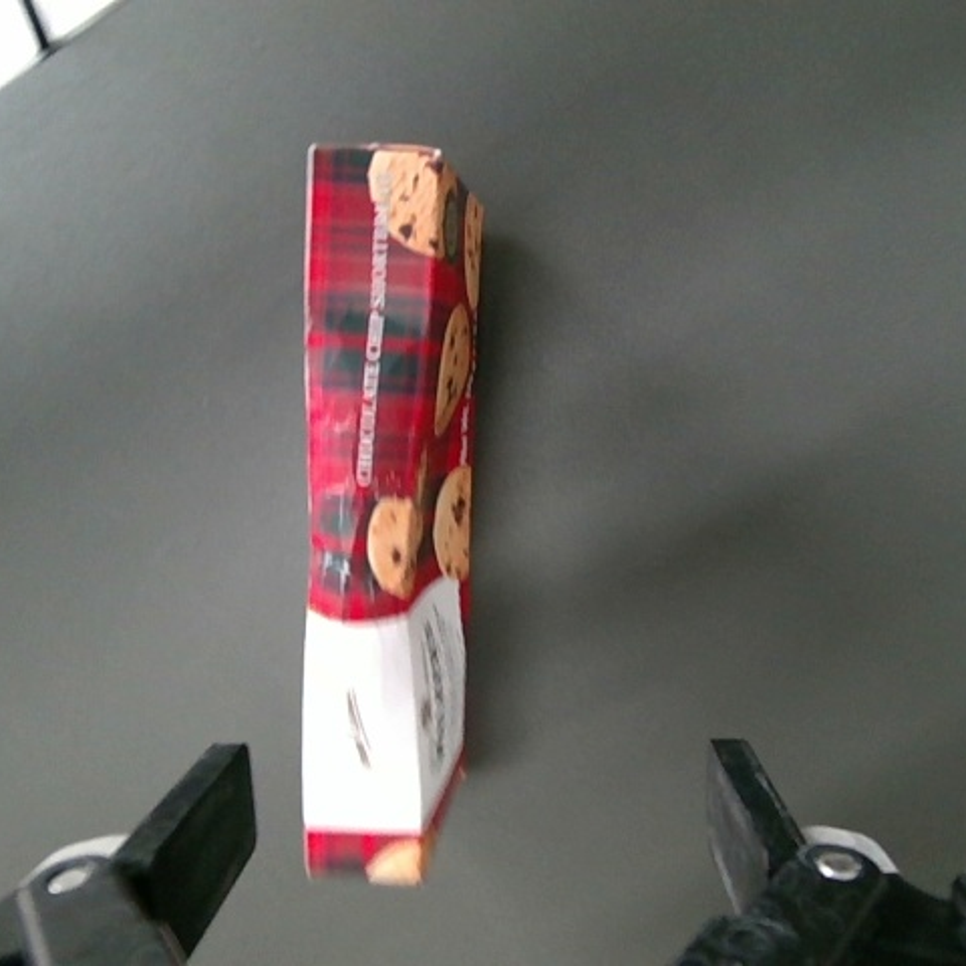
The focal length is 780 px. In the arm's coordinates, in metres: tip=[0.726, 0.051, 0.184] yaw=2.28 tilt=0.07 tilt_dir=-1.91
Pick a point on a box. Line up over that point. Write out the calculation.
Box: pixel (385, 504)
Going straight down, the gripper lands at: (513, 577)
Gap right in the picture ≈ -0.034 m
Gap up in the picture ≈ 0.041 m
Picture right, in the arm's axes = (cos(yaw), sin(yaw)) = (cos(2.28), sin(2.28)) = (-0.651, 0.759)
Picture up, in the arm's axes = (-sin(yaw), cos(yaw)) = (-0.759, -0.651)
Move = gap right * picture right + gap up * picture up = -0.034 * (-0.651, 0.759) + 0.041 * (-0.759, -0.651) = (-0.009, -0.052) m
New position = tip + move = (0.726, 0.051) + (-0.009, -0.052) = (0.717, -0.001) m
Length of the move = sqrt((-0.009)^2 + (-0.052)^2) = 0.053 m
Lined up before the move (within 0.02 m)? 0.053 >= 0.02, so no
